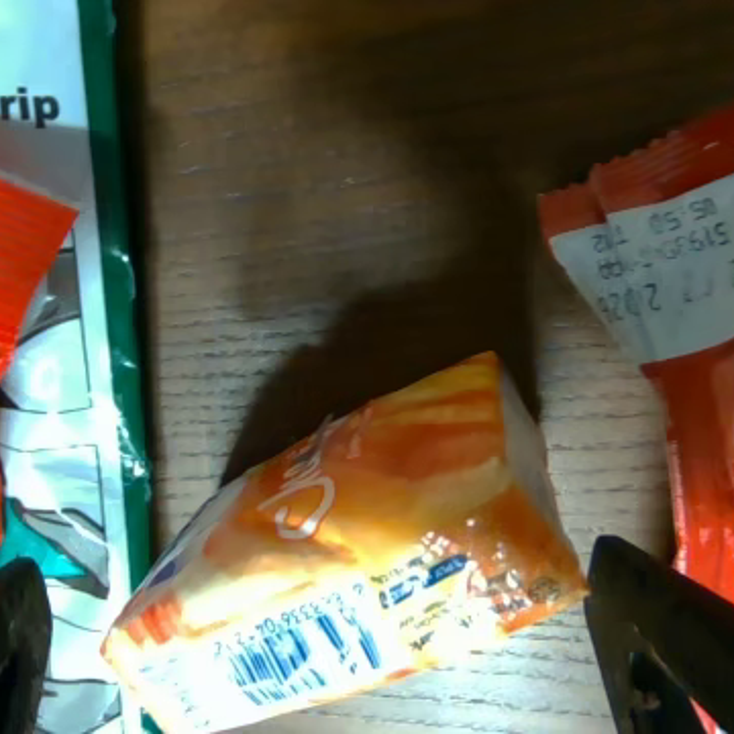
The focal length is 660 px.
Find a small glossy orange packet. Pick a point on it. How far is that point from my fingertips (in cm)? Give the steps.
Where the fingertips would meet: pixel (300, 607), depth ≈ 9.5 cm
Small glossy orange packet: pixel (374, 557), depth ≈ 9.3 cm
Forward = object depth - fingertip depth = 9.3 - 9.5 = -0.2 cm
Right of the fingertips ≈ 1.0 cm
Down from the fingertips ≈ -0.8 cm
Total distance = √(forward² + right² + down²) = √((-0.2)² + 1.0² + (-0.8)²) = 1.3 cm
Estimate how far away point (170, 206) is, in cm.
13.3
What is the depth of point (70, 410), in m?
0.139
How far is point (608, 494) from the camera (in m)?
0.134
